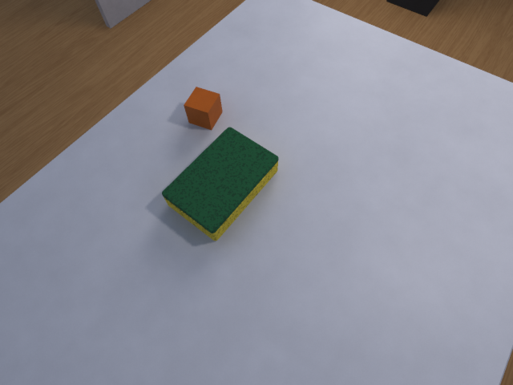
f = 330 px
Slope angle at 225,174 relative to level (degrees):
0 degrees
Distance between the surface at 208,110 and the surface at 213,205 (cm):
12.7 centimetres
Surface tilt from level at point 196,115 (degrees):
90 degrees
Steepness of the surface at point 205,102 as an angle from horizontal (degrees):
0 degrees
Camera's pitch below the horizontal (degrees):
62 degrees
